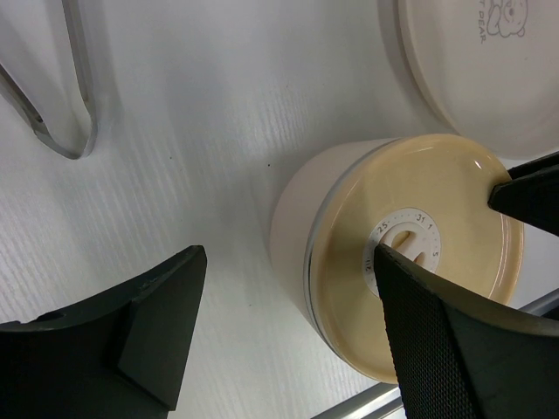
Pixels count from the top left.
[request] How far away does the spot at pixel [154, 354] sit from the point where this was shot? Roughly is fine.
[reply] approximately 10 centimeters
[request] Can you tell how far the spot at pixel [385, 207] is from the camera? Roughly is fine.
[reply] approximately 14 centimeters
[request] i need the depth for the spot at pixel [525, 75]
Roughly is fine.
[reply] approximately 24 centimeters
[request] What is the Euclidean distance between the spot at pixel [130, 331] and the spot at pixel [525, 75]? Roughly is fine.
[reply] approximately 29 centimeters
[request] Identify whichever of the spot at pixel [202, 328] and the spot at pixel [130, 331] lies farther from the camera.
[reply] the spot at pixel [202, 328]
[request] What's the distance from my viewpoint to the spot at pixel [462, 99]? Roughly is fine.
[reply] approximately 23 centimeters
